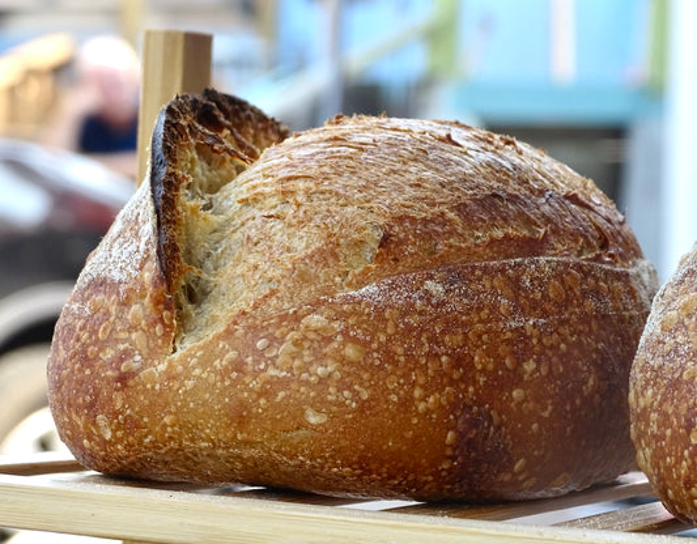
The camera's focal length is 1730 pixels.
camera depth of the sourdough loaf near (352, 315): 669mm.
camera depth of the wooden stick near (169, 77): 815mm.
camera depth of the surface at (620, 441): 740mm.
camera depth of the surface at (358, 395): 664mm.
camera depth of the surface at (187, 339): 684mm.
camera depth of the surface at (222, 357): 671mm.
